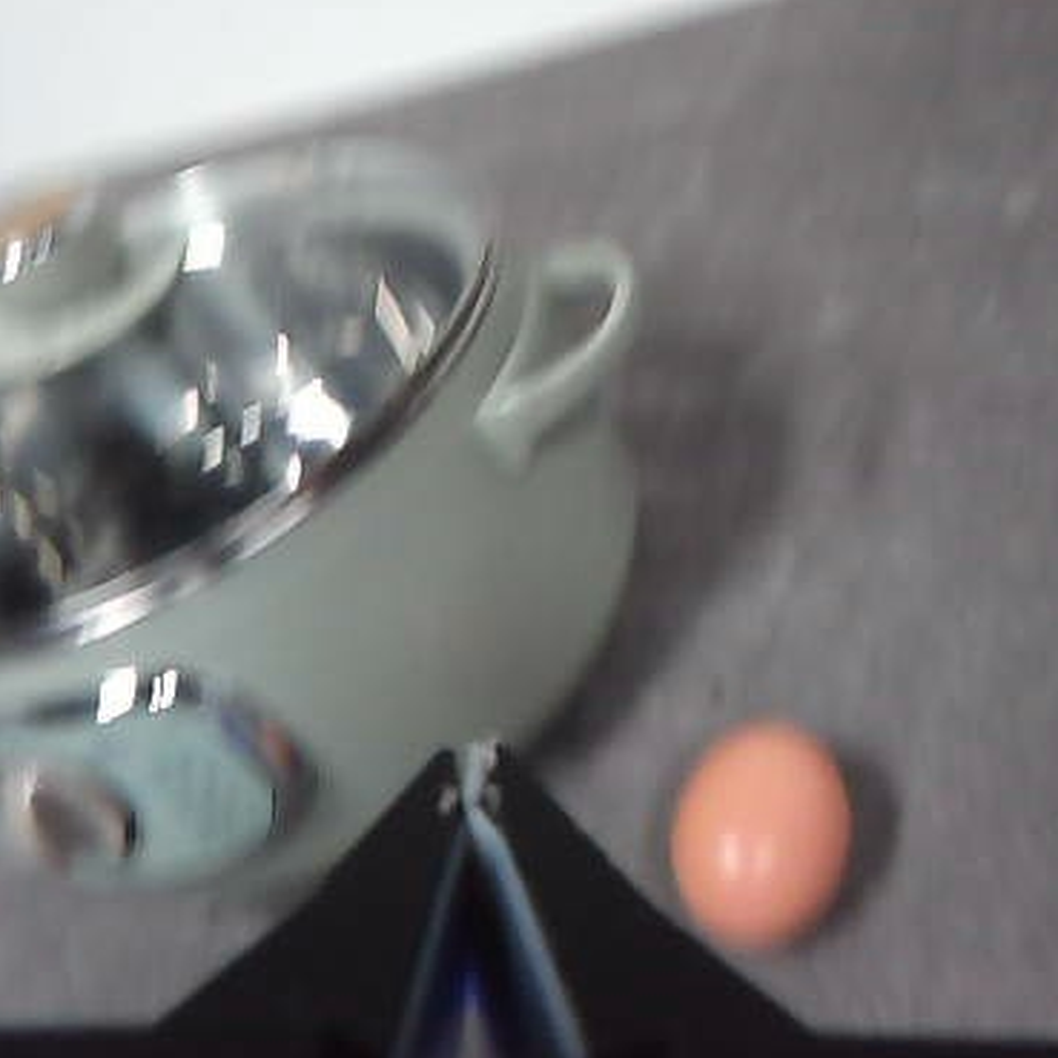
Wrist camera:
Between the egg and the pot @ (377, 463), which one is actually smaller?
The egg
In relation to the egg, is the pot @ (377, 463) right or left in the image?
Left
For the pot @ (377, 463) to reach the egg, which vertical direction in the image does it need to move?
Down
